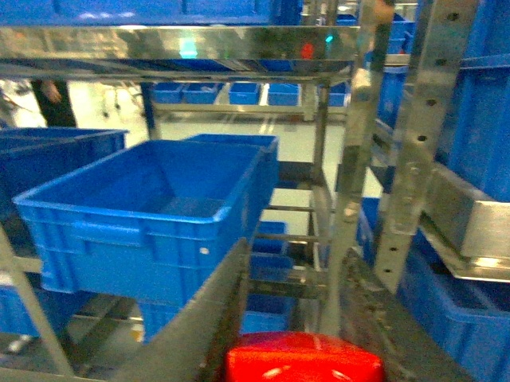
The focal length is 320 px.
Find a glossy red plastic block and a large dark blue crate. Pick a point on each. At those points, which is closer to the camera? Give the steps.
Glossy red plastic block: pixel (276, 356), depth ≈ 6.3 cm
Large dark blue crate: pixel (139, 224), depth ≈ 43.9 cm
Depths: 6.3 < 43.9
Closer to the camera: glossy red plastic block
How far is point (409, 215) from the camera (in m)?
0.521
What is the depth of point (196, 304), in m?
0.070
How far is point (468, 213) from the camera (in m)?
0.374
